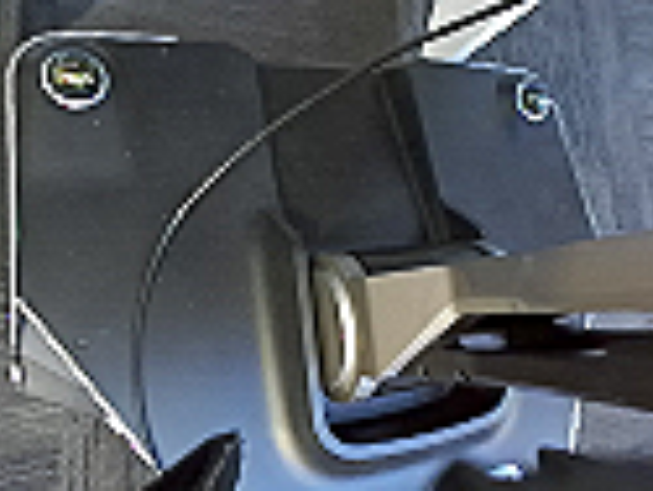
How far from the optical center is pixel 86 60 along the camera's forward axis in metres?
0.405

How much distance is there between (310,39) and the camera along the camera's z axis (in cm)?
82.8

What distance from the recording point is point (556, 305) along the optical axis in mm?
217

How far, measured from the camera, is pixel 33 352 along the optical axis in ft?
1.155

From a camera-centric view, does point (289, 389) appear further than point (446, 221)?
No

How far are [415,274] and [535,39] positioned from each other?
39.05 inches

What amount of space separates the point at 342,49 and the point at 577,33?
62.8cm

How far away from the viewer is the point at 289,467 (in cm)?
38.0

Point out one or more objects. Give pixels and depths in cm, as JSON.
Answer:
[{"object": "round metal collar", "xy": [336, 326], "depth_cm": 36.2}]

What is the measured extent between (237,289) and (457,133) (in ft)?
1.092

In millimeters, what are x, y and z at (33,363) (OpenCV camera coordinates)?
(-242, 97, 370)

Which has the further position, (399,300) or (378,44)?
(378,44)

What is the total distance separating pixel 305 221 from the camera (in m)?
0.485

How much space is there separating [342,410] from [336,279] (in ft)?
0.520

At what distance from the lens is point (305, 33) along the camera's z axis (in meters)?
0.826

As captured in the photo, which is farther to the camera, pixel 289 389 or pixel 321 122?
pixel 321 122

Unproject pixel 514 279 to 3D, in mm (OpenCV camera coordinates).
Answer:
(92, 17, 236)

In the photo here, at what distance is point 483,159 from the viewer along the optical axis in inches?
22.74
